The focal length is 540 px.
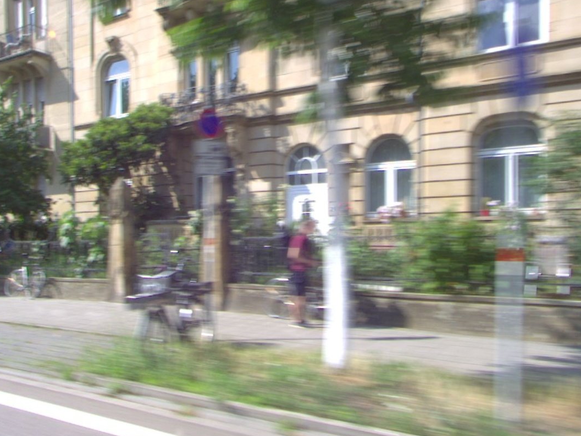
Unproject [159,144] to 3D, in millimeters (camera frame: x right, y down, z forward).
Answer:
(-4093, -2206, 16690)

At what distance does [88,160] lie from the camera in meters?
15.4

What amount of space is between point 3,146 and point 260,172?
7.37 metres

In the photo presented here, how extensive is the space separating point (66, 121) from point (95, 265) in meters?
11.1

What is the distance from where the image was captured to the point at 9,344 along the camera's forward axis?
747 cm

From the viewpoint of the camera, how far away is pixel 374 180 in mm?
15430

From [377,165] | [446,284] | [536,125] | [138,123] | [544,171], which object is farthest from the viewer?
[138,123]

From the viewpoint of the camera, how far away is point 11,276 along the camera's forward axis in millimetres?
12840

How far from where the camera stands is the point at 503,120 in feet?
43.3

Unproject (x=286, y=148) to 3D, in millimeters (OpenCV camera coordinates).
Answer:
(-134, -1975, 16090)

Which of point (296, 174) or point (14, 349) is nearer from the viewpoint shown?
point (14, 349)

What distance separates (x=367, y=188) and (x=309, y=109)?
30.2 feet

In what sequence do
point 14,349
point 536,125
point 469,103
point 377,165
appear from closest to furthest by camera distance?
point 469,103 → point 14,349 → point 536,125 → point 377,165

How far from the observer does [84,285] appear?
1180cm

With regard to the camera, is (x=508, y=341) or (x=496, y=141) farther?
(x=496, y=141)

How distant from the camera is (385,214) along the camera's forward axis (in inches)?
569

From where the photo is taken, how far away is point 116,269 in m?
11.1

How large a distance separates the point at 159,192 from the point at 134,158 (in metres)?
2.95

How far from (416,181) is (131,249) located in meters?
7.42

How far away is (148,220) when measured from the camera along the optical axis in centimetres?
1721

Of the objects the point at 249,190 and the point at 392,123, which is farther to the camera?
the point at 249,190

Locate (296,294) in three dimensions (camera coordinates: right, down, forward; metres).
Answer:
(0.09, 1.13, 8.29)

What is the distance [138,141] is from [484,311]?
1128 centimetres
